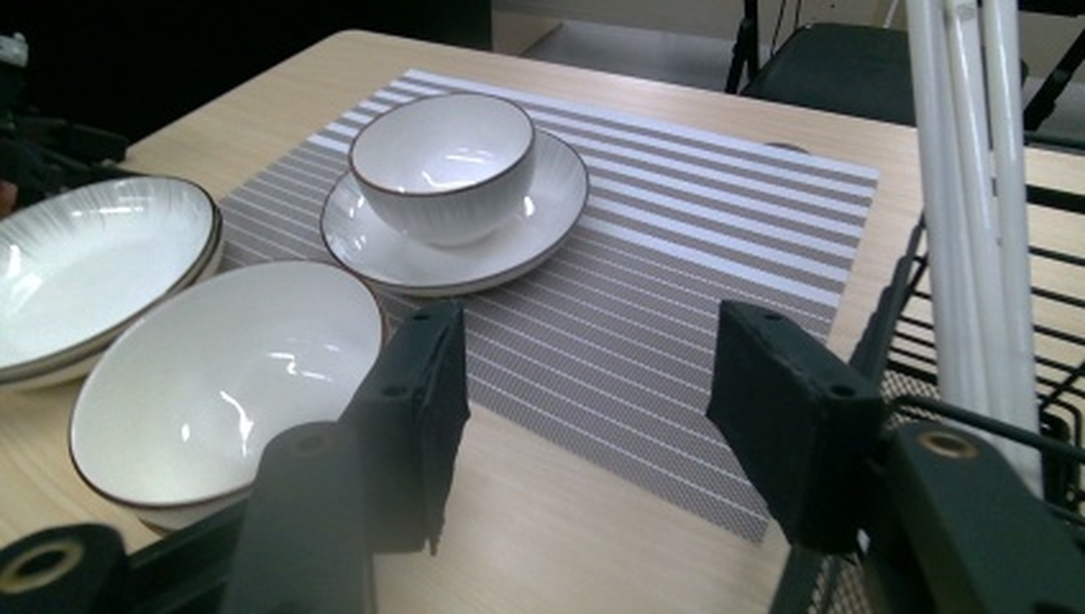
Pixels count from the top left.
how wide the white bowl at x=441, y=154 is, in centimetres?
11.2
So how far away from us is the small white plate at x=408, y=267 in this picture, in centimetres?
36.4
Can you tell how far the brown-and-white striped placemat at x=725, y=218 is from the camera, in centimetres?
38.0
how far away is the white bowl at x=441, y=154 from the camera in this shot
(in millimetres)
384
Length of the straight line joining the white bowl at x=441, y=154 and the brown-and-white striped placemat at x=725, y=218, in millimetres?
200
